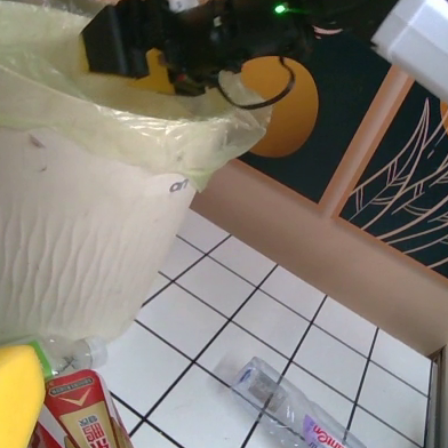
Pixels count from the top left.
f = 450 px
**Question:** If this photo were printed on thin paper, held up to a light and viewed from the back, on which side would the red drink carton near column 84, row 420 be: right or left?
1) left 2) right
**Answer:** 2

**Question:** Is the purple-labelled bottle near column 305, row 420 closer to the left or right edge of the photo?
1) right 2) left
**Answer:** 1

